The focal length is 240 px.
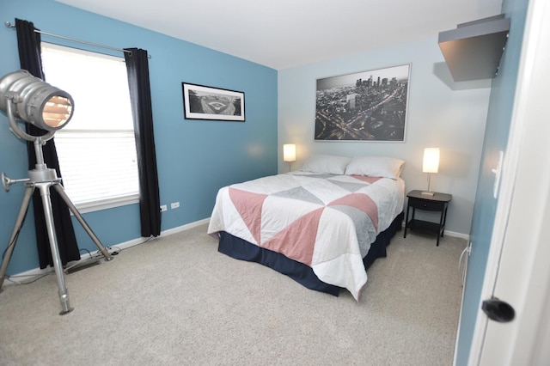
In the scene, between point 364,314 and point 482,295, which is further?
point 364,314

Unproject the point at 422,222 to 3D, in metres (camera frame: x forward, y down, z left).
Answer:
(3.12, 0.51, -1.91)

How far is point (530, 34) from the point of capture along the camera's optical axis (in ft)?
1.34

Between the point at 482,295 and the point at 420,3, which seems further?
the point at 420,3

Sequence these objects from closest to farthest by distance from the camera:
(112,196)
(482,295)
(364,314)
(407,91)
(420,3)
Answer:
(482,295) < (364,314) < (420,3) < (112,196) < (407,91)

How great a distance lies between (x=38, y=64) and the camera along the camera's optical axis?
208 centimetres

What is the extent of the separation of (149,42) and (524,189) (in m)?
3.49

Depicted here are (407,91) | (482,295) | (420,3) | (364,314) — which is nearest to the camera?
(482,295)

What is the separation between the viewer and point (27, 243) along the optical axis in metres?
2.23

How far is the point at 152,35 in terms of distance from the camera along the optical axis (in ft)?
9.32

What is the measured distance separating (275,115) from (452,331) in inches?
154

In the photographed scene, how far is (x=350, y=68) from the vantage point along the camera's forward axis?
12.0 ft

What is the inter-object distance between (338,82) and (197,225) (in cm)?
308

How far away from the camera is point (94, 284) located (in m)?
2.15

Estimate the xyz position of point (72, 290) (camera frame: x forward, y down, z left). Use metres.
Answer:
(2.06, 0.92, 1.73)

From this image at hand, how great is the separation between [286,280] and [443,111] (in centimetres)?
282

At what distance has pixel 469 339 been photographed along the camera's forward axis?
76 cm

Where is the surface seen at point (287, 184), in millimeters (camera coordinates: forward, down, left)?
(2879, 15, -149)

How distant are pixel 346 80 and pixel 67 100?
11.2 ft

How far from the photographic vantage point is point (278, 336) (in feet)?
5.20

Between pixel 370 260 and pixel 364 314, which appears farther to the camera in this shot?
pixel 370 260

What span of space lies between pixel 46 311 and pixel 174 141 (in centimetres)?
207

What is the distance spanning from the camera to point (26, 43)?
6.61ft
